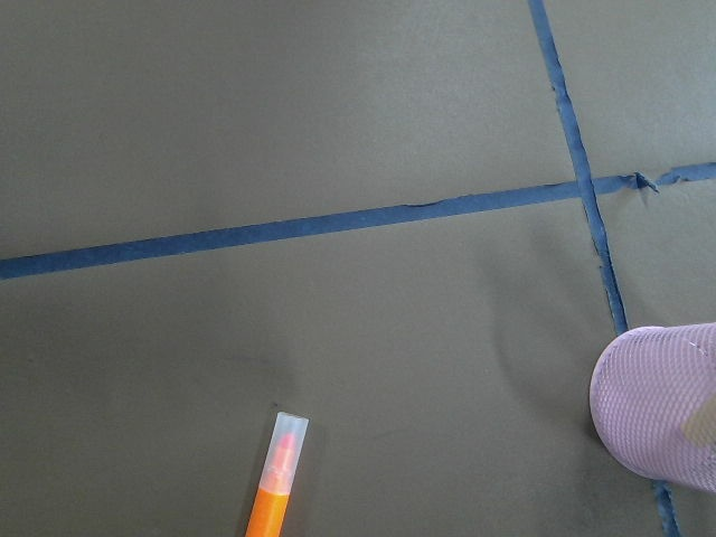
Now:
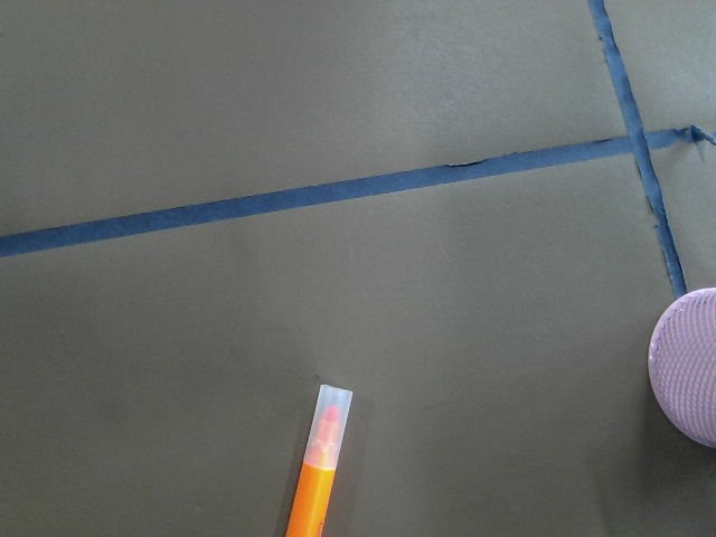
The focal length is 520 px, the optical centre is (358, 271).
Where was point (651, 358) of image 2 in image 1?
[592, 392]
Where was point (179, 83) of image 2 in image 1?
[153, 121]
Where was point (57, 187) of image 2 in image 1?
[32, 217]
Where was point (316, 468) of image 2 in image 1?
[270, 493]
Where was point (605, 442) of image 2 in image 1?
[547, 471]
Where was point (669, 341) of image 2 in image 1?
[608, 376]
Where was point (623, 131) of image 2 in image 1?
[572, 176]
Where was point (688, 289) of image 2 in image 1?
[629, 326]
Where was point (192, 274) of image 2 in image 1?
[159, 304]
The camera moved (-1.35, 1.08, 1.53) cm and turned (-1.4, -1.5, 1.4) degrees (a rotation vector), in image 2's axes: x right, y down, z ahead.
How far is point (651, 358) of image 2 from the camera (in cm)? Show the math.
Same point in image 1: (592, 392)
Lens distortion: small
Corrected for the turn = (592, 392) rotated by (1.4, 1.5, -1.4) degrees = (610, 374)
Disparity in x = 610 - 651 = -41 px
Pixels from centre = 610 - 358 = 252 px
Depth = (focal length * move right - pixels from centre * move ahead) / disparity = (520 * (-1.35) - 252 * 1.53) / (-41) = (-702 - 385.56) / (-41) = -1087.56 / (-41) = 26.5 cm
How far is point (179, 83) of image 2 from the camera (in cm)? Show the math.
Same point in image 1: (153, 121)
Lens distortion: small
Corrected for the turn = (153, 121) rotated by (1.4, 1.5, -1.4) degrees = (163, 114)
Disparity in y = 114 - 83 = 31 px
Pixels from centre = 114 - 271 = -157 px
Depth = (focal length * move down - pixels from centre * move ahead) / disparity = (520 * 1.08 - (-157) * 1.53) / 31 = (561.6 - (-240.21)) / 31 = 801.81 / 31 = 25.9 cm
